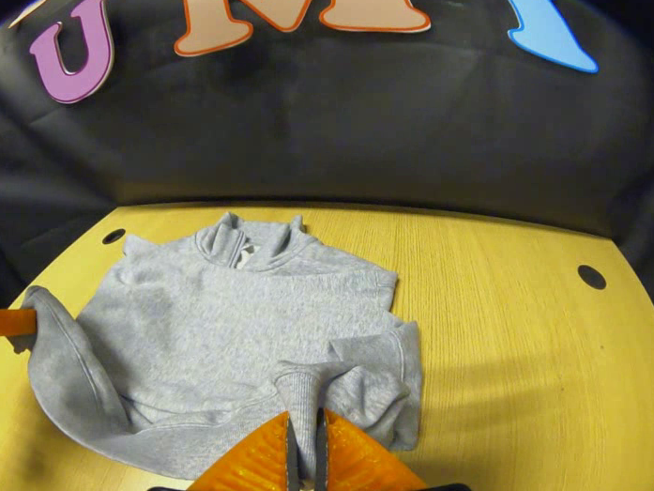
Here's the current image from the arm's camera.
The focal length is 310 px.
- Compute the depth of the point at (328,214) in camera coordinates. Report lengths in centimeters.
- 48.0 centimeters
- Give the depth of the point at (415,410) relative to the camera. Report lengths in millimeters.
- 191 millimeters
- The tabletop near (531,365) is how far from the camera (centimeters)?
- 22.0 centimeters
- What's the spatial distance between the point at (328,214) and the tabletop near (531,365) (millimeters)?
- 371 millimeters
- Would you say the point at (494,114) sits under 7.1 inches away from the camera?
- no
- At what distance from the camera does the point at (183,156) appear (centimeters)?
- 47.1 centimeters
